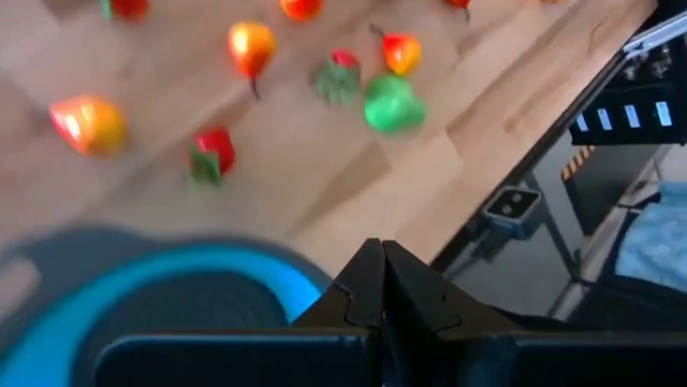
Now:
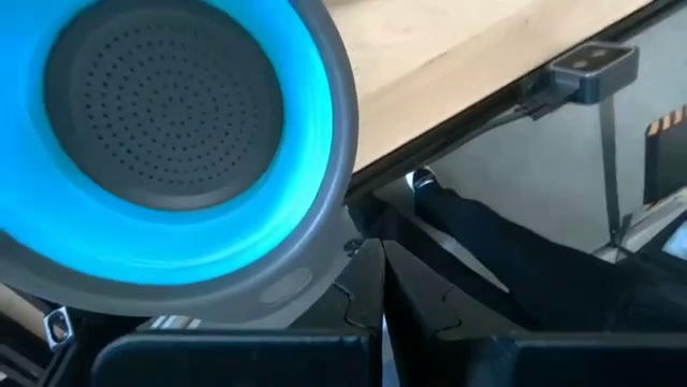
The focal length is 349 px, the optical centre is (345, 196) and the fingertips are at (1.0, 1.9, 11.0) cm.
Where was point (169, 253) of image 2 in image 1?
out of view
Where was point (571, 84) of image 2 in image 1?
[507, 227]
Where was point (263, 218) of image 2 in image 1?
out of view
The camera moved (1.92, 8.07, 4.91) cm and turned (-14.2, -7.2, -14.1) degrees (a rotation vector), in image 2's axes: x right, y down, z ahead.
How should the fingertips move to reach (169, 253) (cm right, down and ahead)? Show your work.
In image 1: out of view, so can't triangulate
Estimated depth ≈ 22.5 cm
Right of the camera ≈ -11.5 cm
Down from the camera ≈ 3.7 cm
From the fingertips = (right, down, depth) - fingertips = (-11.5, 3.7, 22.5) - (1.0, 1.9, 11.0) = (-12.5, 1.8, 11.5) cm
If I closed now, would that point be between the fingertips? no
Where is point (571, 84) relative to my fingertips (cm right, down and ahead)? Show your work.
In image 1: (507, 227)
Lens distortion: small
Without the rotation = (507, 227) rotated by (14.2, 7.2, 14.1) degrees = (560, 187)
Parallax in y = 187 - 84 = 103 px
Pixels from centre = 187 - 196 = -9 px
Depth = (focal length × move down - pixels from centre × move ahead) / parallax = (349 × 8.07 - (-9) × 4.91) / 103 = (2816.43 - (-44.19)) / 103 = 2860.62 / 103 = 27.8 cm
Right of the camera ≈ 18.2 cm
Down from the camera ≈ -9.0 cm
From the fingertips = (right, down, depth) - fingertips = (18.2, -9.0, 27.8) - (1.0, 1.9, 11.0) = (17.2, -10.9, 16.8) cm
If I closed now, would that point be between the fingertips? no
